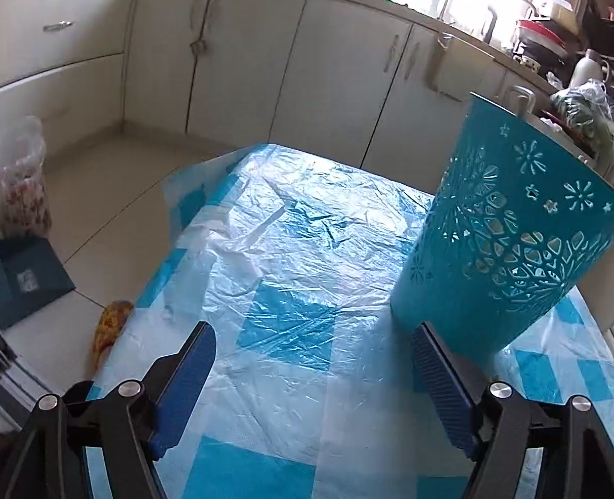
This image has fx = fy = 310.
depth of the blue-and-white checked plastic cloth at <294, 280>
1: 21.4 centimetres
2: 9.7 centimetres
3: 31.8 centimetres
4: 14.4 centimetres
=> 1
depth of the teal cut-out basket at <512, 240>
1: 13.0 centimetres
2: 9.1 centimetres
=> 1
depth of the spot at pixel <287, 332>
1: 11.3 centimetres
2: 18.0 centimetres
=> 2
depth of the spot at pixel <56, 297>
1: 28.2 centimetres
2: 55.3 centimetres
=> 2
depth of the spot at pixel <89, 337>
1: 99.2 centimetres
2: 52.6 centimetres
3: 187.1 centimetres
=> 2
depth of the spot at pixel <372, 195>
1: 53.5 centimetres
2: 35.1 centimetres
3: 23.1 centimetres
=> 2
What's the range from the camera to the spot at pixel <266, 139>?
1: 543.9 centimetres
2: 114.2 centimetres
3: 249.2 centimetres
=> 2
